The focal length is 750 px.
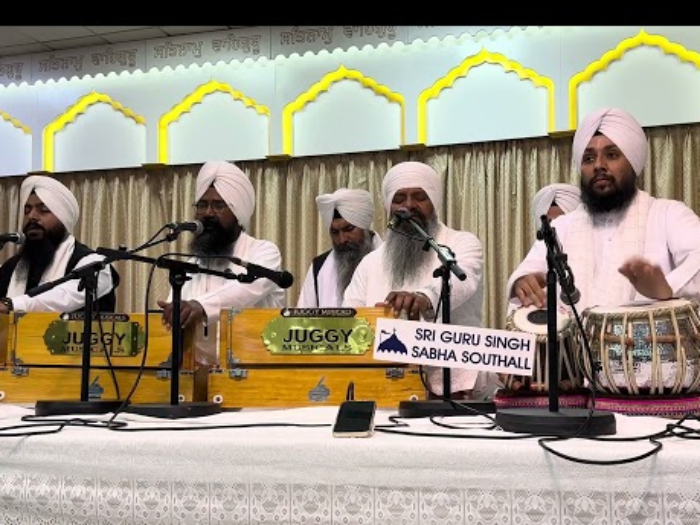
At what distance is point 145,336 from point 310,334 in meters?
0.55

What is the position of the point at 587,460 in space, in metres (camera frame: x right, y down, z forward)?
(0.42, 0.35, 1.29)

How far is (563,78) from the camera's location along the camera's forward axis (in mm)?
5945

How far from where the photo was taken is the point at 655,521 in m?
1.26

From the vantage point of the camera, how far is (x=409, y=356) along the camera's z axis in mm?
1621

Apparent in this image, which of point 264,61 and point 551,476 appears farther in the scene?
point 264,61

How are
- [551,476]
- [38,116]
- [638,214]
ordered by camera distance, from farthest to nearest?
1. [38,116]
2. [638,214]
3. [551,476]

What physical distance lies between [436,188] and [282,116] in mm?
2782

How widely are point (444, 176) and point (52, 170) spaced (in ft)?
12.3

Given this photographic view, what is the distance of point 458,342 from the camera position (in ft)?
5.23

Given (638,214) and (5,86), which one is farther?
(5,86)

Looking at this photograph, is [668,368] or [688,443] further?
[668,368]

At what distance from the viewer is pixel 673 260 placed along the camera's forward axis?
2.67 meters

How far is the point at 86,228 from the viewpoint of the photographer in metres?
7.24

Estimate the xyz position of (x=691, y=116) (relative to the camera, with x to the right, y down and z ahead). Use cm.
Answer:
(257, -110, 562)

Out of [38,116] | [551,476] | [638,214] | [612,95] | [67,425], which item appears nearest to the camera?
[551,476]

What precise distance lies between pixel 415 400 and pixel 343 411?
1.84 ft

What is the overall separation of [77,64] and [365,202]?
391cm

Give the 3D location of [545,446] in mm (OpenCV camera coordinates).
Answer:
(353, 332, 1331)

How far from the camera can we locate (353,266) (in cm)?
483

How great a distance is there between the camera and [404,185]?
162 inches

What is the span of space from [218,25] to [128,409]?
17.4 ft

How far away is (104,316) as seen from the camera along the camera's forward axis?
2.49 meters
